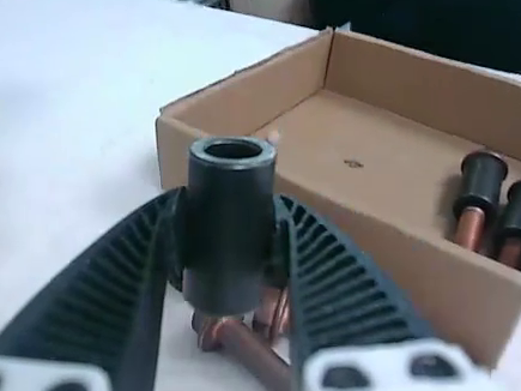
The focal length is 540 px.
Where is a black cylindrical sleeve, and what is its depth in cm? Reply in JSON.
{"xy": [232, 168], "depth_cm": 11.2}
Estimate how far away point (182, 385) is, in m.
0.184
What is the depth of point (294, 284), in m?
0.097
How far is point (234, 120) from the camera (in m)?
0.301
